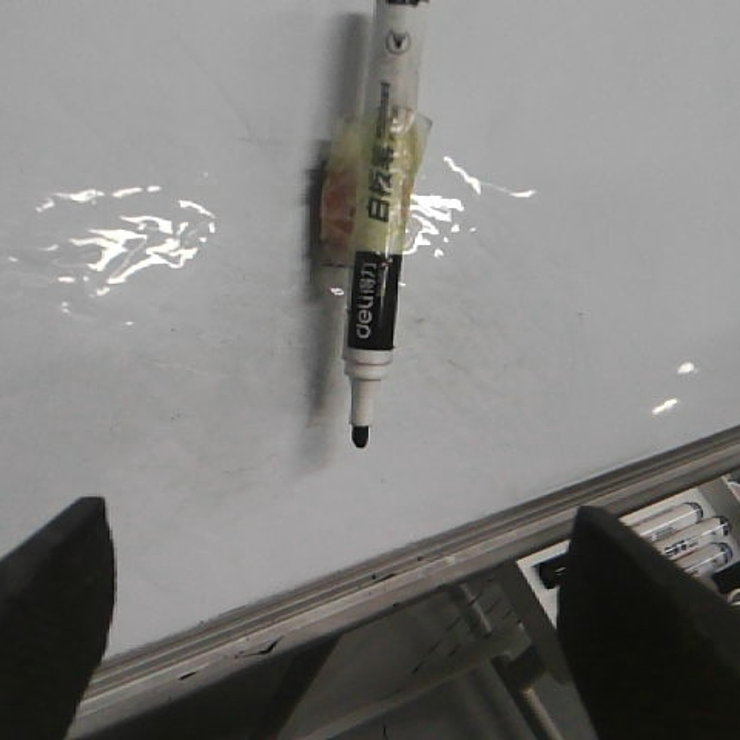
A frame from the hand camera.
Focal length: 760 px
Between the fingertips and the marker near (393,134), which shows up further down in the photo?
The fingertips are further down in the photo.
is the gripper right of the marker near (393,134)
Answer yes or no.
No.
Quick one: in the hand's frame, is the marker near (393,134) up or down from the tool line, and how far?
Move the gripper 5.1 cm up.
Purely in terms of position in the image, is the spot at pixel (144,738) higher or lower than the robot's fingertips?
The spot at pixel (144,738) is lower in the image.
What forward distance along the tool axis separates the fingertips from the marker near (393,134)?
Close to 12.0 cm.
